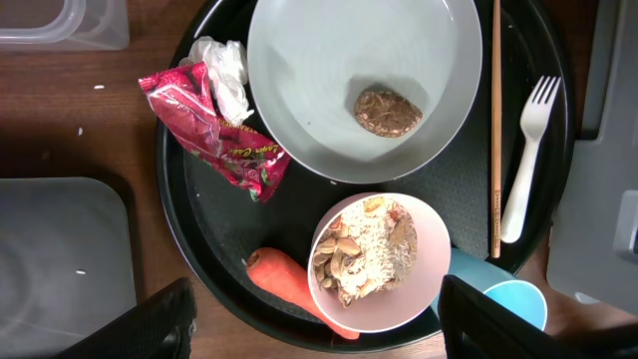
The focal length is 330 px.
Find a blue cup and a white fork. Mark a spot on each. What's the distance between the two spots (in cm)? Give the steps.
Blue cup: at (512, 292), depth ≈ 27.1 cm
White fork: at (536, 111), depth ≈ 29.6 cm
Gap in the image plane ≈ 16.3 cm
Depth gap = 29.6 - 27.1 = 2.5 cm
Total distance = sqrt(gap in the image plane^2 + depth gap^2) = sqrt(16.3^2 + 2.5^2) = 16.5 cm
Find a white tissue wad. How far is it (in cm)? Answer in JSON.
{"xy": [222, 56], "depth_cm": 21.4}
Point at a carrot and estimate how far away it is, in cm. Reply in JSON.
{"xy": [275, 273], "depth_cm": 25.4}
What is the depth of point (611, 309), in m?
0.392
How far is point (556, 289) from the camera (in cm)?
34.0
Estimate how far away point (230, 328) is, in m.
0.295
